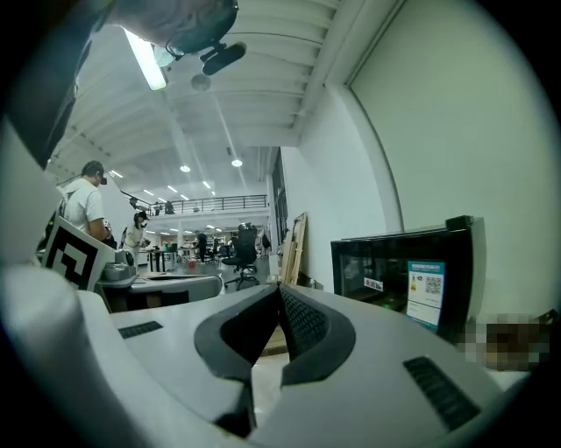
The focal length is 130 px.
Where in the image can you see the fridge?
(408, 272)

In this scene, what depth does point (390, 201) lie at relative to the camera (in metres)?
0.761

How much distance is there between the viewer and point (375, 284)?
0.286 meters

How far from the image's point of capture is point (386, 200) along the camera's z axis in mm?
762
